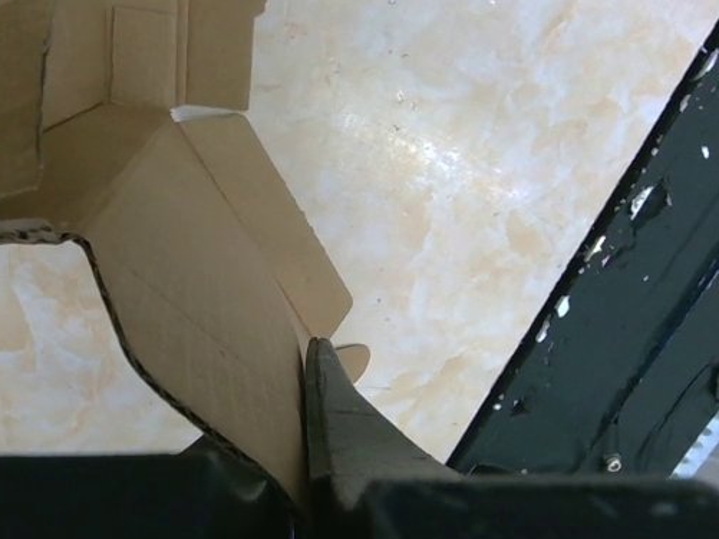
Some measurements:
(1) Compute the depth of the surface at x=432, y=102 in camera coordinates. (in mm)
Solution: 279 millimetres
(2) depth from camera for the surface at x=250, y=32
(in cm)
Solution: 25.9 centimetres
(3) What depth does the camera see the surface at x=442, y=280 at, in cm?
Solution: 30.9 centimetres
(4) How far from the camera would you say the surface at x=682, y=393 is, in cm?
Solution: 34.1 centimetres
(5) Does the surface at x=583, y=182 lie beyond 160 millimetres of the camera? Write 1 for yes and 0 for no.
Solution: 1
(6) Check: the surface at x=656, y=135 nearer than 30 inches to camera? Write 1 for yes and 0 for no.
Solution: 1
